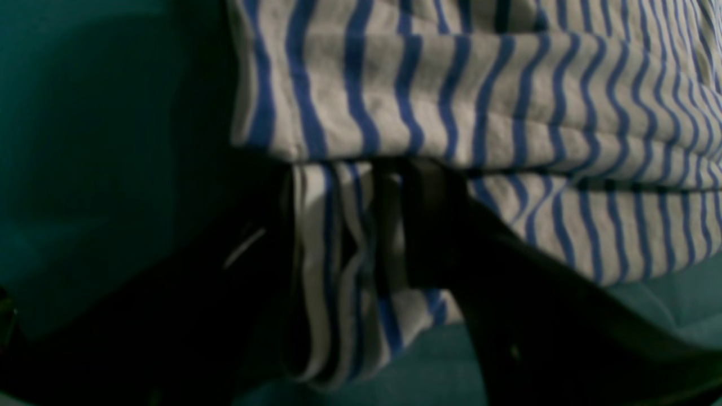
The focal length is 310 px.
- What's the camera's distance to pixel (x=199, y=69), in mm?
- 99 mm or so.
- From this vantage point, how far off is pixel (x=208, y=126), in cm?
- I'd say 9.9 cm.
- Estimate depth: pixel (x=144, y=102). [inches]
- Somewhere near 3.7 in.
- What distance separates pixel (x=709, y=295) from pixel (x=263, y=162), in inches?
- Roughly 10.1 in in a straight line.
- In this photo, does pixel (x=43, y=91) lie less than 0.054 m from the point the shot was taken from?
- nope
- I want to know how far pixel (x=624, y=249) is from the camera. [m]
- The depth is 0.147 m.
